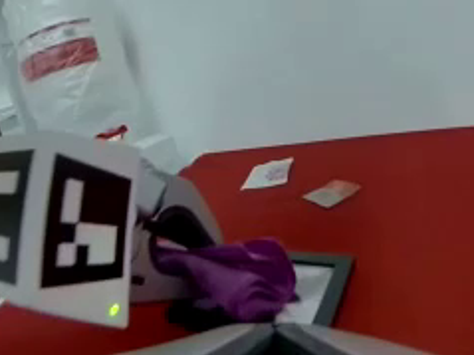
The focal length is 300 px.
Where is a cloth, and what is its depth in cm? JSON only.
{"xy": [248, 280], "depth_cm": 21.2}
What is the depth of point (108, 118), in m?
0.65
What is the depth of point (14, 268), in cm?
8.7
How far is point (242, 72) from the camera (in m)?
0.70
